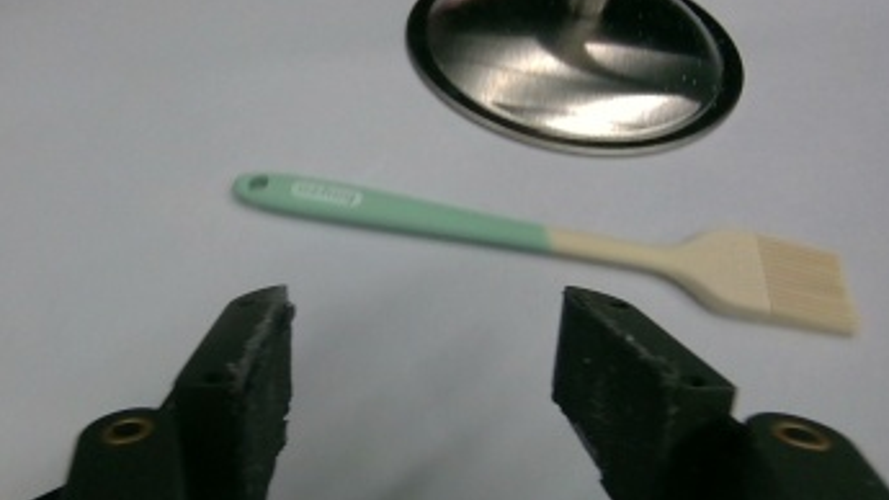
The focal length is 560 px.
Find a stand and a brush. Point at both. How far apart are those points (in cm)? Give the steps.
Stand: at (575, 60), depth ~ 23.7 cm
Brush: at (552, 243), depth ~ 18.8 cm
Gap in the image plane ~ 8.7 cm
Depth gap = 23.7 - 18.8 = 4.9 cm
Total distance = sqrt(gap in the image plane**2 + depth gap**2) = sqrt(8.7**2 + 4.9**2) = 10.0 cm
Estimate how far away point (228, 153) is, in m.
0.219
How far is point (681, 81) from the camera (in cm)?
23.3
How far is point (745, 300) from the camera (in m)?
0.173
